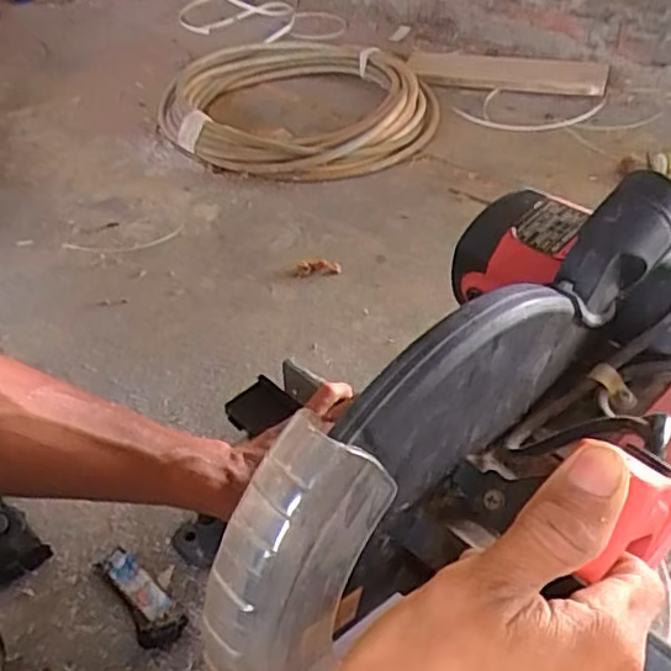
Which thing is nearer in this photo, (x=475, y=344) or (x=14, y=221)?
(x=475, y=344)

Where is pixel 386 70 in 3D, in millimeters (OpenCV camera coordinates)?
(90, -464, 1254)

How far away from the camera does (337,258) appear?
0.938 m

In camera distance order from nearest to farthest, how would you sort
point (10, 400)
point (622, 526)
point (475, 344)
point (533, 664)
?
point (533, 664) < point (622, 526) < point (475, 344) < point (10, 400)

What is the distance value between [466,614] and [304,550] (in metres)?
0.102

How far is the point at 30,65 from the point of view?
1.451 m

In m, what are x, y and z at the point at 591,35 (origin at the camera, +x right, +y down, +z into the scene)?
(0.437, -0.513, 1.220)

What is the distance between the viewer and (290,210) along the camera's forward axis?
3.329ft

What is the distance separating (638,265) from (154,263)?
67.6cm

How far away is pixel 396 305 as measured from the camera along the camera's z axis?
0.847 m

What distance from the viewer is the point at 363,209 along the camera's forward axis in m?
1.017

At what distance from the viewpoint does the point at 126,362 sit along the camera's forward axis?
2.665 feet

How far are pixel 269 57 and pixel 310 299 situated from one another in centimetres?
65.7

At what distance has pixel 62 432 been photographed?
417 mm

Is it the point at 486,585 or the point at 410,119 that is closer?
the point at 486,585

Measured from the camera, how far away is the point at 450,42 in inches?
55.36

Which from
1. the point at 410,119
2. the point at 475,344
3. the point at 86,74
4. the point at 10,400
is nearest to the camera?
the point at 475,344

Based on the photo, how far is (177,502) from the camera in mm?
479

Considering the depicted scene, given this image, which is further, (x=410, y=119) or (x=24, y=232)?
(x=410, y=119)

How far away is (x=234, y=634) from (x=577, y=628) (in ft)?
0.501

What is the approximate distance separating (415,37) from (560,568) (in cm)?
143.6

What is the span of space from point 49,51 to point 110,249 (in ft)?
2.560

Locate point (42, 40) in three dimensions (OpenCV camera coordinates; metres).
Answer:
(-0.636, -0.642, 1.552)
